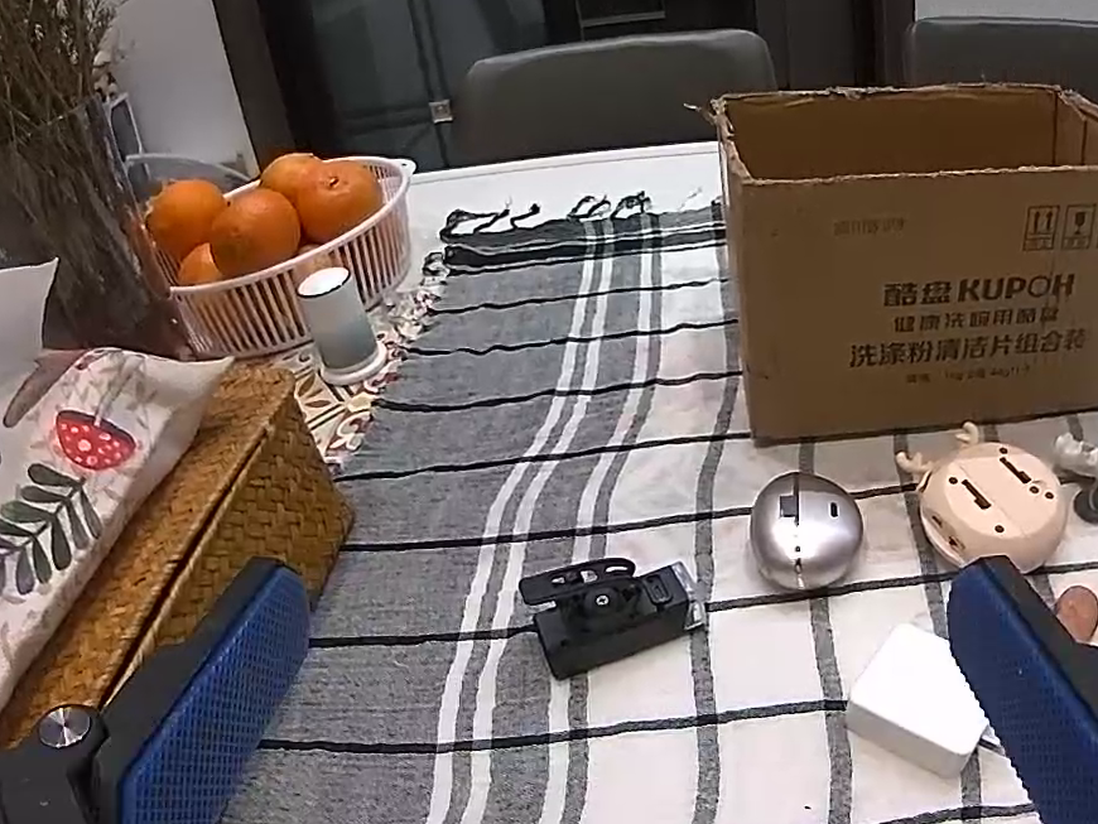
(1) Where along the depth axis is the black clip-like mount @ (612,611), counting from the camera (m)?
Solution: I'd estimate 0.303 metres.
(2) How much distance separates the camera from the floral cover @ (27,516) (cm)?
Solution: 22.8 centimetres, roughly.
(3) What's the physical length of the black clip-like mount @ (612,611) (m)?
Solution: It's about 0.069 metres long.
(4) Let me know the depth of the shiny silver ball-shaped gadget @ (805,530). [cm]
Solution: 32.5 centimetres.
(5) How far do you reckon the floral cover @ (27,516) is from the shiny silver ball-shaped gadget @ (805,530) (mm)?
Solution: The distance is about 324 millimetres.
